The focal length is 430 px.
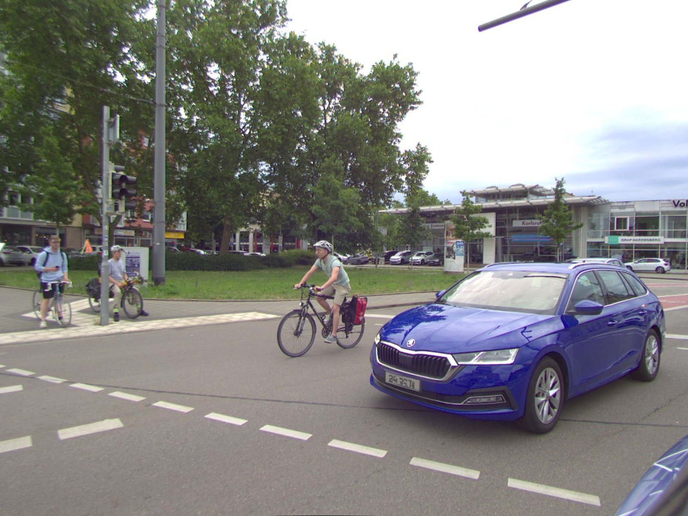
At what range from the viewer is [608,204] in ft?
158

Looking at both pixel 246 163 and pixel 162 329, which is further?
pixel 246 163

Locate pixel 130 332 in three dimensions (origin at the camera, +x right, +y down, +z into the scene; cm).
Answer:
(-427, 143, 837)

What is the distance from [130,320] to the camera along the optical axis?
9388 mm

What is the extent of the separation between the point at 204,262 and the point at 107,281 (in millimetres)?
20906

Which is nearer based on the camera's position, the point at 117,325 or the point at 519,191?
the point at 117,325

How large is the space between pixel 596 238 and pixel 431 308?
170 ft

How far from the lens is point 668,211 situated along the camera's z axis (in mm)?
46193

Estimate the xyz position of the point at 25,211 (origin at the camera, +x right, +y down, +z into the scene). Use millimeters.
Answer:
(-12586, -1780, 16284)

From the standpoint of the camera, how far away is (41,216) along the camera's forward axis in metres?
16.3

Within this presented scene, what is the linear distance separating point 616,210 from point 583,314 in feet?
172

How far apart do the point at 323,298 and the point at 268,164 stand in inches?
899

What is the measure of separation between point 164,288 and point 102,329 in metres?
5.81

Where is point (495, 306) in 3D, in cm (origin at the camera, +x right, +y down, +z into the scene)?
(157, 48, 453)

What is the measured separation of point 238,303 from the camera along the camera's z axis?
40.2 feet

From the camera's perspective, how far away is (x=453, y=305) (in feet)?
15.7

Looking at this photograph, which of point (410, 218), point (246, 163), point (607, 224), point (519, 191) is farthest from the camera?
point (519, 191)

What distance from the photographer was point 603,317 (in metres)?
4.55

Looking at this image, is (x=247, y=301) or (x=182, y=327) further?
(x=247, y=301)

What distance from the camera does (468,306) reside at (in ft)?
15.0

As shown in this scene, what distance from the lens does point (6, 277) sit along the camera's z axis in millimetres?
15439

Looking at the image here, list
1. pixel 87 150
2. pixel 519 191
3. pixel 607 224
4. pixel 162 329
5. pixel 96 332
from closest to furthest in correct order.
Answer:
pixel 96 332
pixel 162 329
pixel 87 150
pixel 607 224
pixel 519 191

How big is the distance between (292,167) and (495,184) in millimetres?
37622
